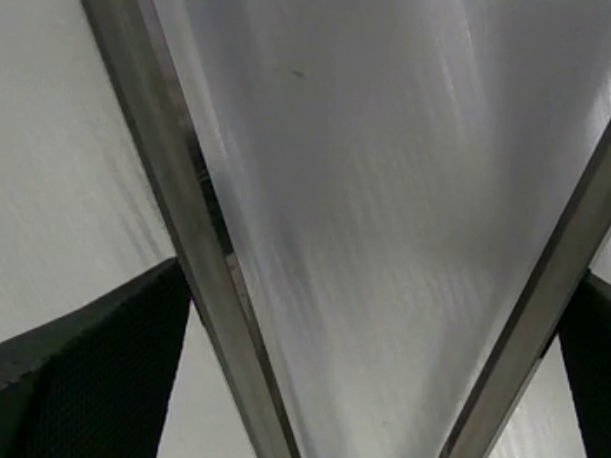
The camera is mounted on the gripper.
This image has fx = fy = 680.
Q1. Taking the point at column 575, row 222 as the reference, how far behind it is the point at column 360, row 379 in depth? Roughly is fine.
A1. Close to 1 inch.

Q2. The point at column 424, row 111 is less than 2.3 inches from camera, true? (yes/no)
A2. No

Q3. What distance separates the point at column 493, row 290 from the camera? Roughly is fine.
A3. 6 inches, roughly.

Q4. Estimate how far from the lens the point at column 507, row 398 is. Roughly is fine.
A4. Roughly 6 inches from the viewpoint.

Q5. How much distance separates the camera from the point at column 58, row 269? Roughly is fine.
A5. Somewhere near 7 inches.

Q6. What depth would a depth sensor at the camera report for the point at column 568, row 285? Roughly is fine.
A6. Depth: 6 inches.

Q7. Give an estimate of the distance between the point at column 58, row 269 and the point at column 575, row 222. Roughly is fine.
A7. The distance is about 5 inches.

